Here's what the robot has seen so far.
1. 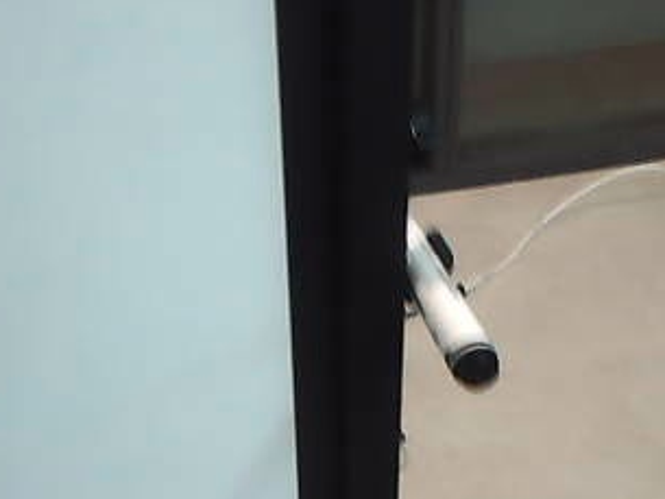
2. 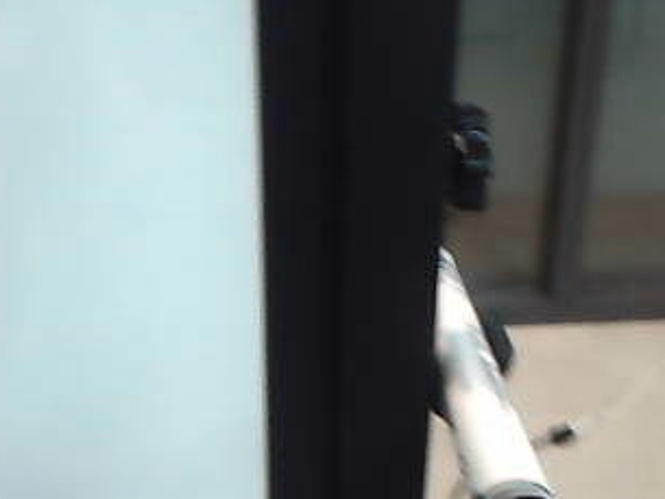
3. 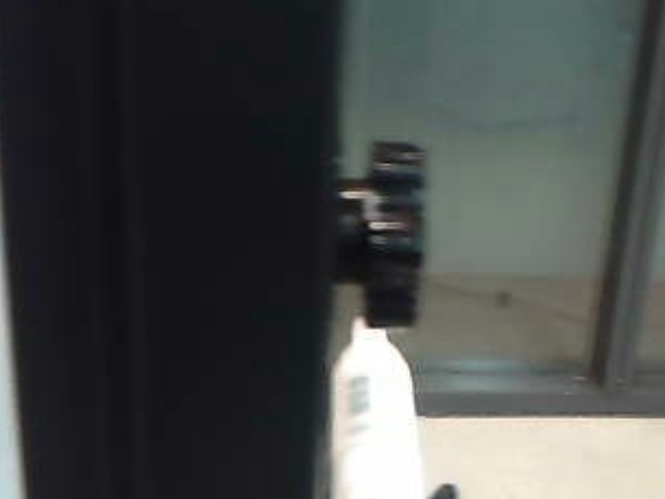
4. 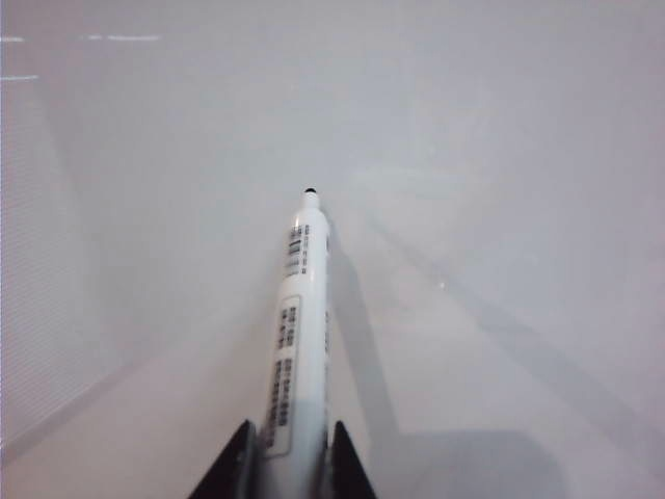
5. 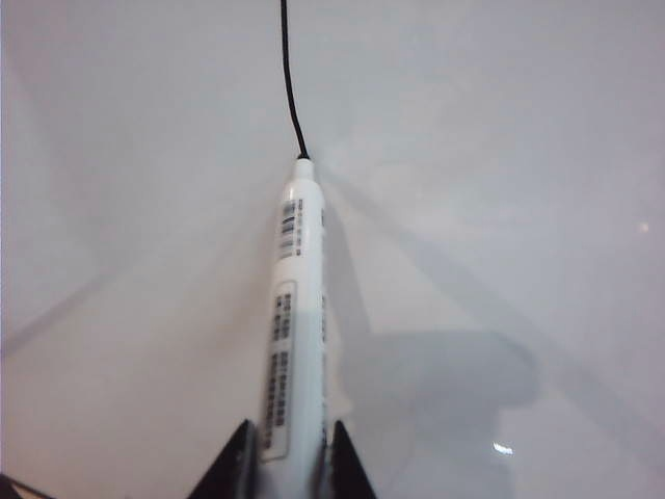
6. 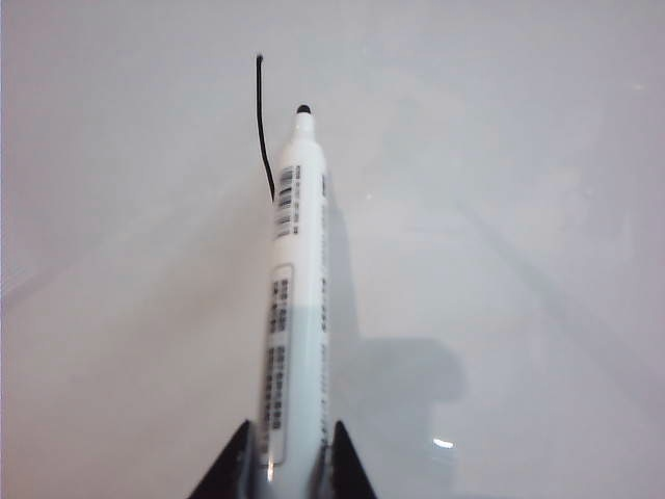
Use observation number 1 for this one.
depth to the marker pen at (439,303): 31.7 cm
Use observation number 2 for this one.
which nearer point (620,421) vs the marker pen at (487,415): the marker pen at (487,415)
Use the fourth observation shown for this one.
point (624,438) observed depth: 18.4 cm
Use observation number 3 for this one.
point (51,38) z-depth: 10.5 cm
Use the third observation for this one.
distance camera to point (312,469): 11.6 cm
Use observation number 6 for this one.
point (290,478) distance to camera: 8.5 cm
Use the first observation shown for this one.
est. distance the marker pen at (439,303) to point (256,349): 7.1 cm
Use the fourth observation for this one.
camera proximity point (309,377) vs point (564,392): point (309,377)
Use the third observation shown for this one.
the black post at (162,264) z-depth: 10.6 cm
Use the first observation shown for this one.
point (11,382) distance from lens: 33.0 cm
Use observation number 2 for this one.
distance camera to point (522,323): 195.7 cm
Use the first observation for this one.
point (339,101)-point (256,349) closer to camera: point (339,101)
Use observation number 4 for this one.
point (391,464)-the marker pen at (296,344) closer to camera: the marker pen at (296,344)
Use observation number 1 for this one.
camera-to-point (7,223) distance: 30.2 cm
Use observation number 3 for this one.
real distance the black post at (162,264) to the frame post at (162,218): 0.5 cm
